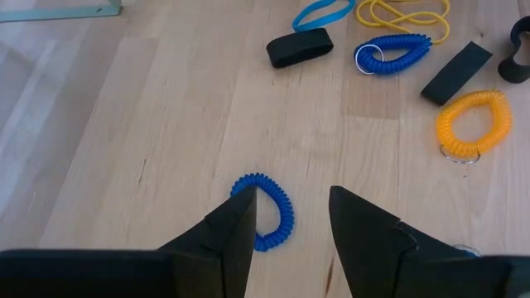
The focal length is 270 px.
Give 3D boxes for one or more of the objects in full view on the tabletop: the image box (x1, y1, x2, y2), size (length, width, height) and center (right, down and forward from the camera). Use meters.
1. black fabric strap: [267, 28, 334, 68], [0.054, 0.024, 0.016], [0.031, -0.088, 0.239] m

